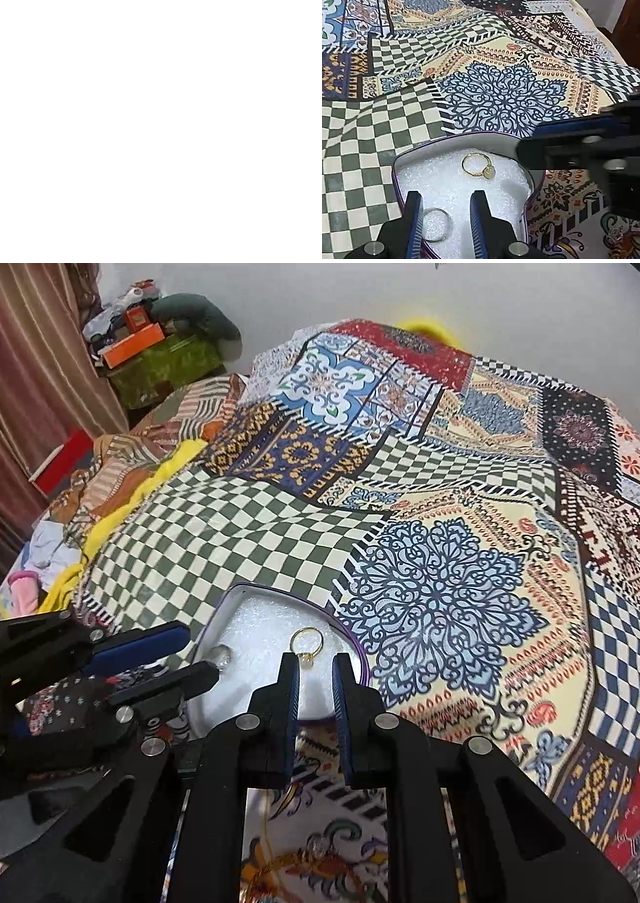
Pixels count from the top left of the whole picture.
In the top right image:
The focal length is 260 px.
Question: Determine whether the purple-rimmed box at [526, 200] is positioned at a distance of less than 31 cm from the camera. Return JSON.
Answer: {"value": true}

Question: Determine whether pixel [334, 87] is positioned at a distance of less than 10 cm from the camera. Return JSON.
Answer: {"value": false}

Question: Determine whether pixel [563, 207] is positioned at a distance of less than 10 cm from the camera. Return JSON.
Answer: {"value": false}

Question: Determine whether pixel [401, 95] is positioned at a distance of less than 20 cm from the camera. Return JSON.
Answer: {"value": false}

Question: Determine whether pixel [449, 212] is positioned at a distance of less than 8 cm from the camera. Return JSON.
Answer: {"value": false}

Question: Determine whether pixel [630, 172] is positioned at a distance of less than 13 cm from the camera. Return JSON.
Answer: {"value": true}

